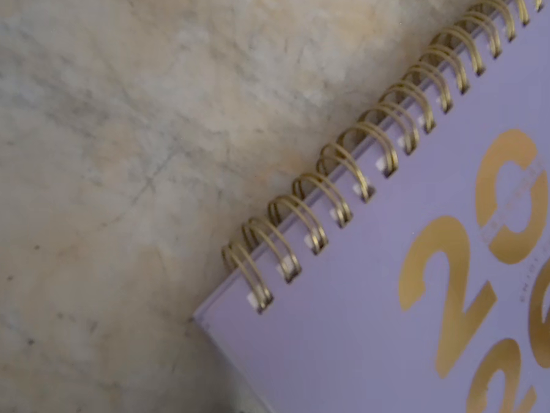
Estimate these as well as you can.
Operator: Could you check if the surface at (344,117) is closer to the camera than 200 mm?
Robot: yes
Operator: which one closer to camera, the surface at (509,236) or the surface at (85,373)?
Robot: the surface at (85,373)
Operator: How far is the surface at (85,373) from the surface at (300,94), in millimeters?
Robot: ~76 mm
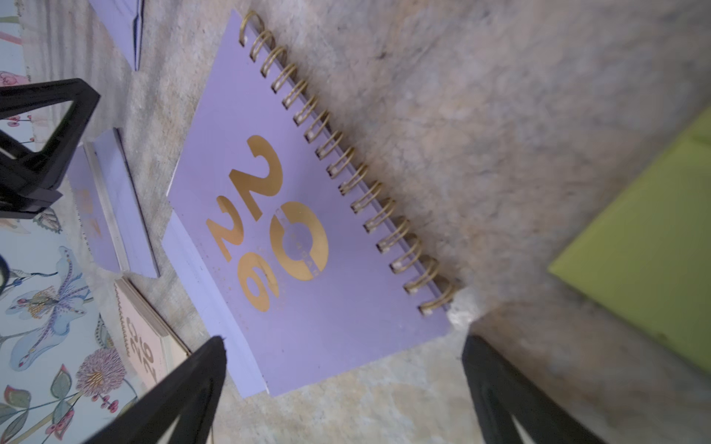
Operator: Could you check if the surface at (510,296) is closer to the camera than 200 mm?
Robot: yes
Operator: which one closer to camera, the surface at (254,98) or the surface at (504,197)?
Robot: the surface at (504,197)
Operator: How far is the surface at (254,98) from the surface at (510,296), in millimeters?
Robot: ~131 mm
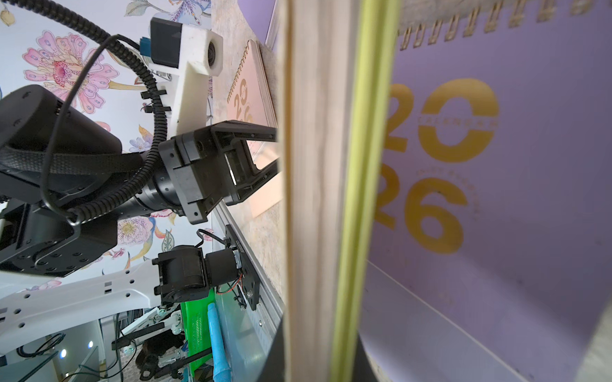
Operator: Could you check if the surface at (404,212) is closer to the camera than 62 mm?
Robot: no
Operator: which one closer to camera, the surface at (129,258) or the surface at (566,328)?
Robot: the surface at (566,328)
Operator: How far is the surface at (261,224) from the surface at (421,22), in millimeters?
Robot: ~329 mm
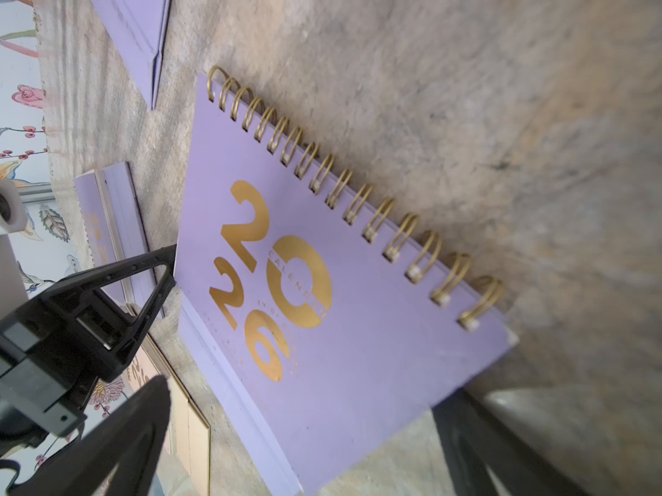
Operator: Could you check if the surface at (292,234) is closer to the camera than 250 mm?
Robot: yes
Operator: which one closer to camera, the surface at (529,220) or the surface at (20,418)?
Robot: the surface at (529,220)
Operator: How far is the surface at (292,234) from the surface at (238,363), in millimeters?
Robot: ~95 mm
